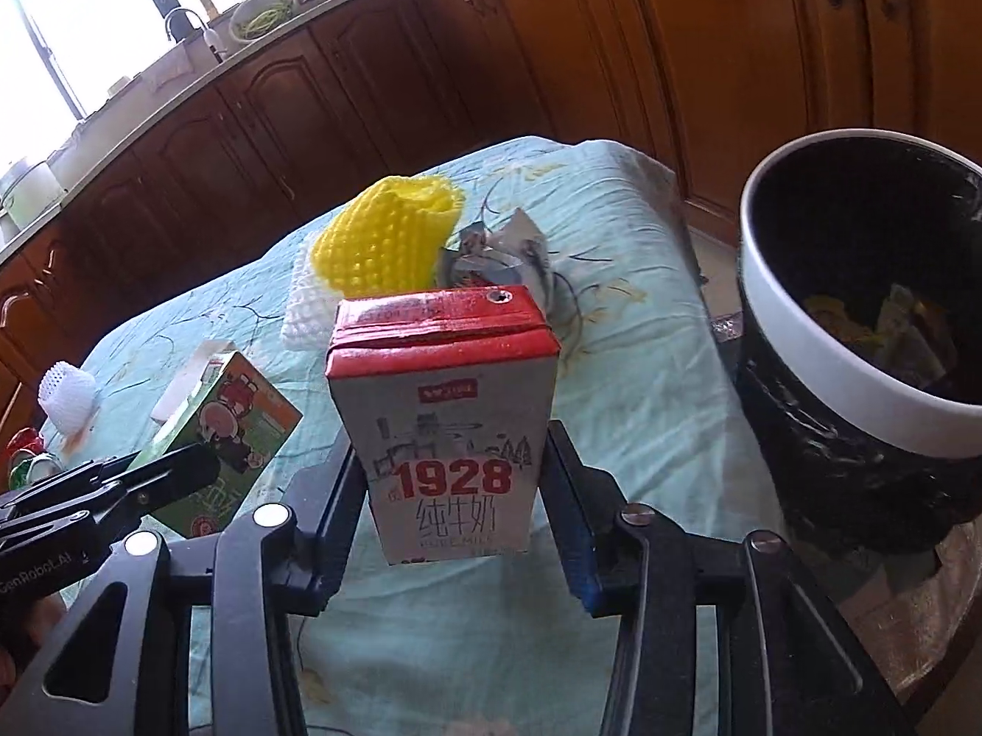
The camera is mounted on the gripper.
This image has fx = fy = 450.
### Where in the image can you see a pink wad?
There isn't a pink wad in this view.

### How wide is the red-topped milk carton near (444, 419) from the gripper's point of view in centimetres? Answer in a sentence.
The true width of the red-topped milk carton near (444, 419) is 4.6 cm.

